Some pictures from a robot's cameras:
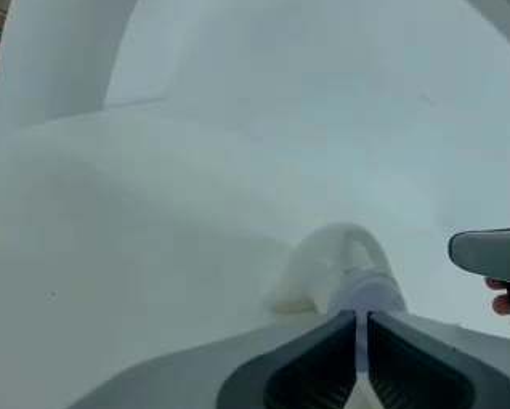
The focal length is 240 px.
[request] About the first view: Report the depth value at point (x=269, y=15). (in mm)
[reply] 457 millimetres
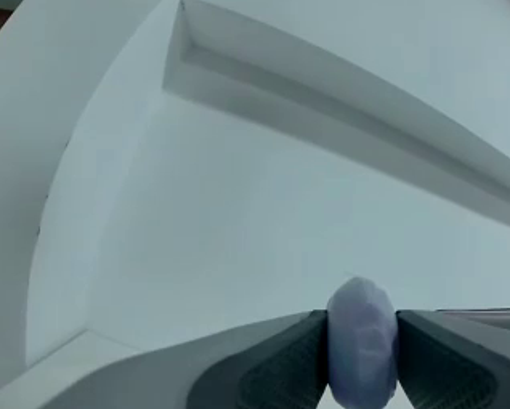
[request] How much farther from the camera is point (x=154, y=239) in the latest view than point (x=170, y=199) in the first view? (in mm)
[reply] 265 millimetres
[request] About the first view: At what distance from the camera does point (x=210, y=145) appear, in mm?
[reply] 447 millimetres
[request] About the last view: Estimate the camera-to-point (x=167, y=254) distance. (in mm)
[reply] 538 millimetres
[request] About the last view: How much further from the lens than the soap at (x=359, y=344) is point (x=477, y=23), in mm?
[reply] 411 millimetres
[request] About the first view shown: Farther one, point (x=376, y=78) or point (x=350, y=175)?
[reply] point (x=350, y=175)
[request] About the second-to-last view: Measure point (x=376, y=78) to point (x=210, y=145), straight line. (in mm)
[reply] 385 millimetres
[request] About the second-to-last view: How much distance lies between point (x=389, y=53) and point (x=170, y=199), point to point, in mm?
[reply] 525 millimetres
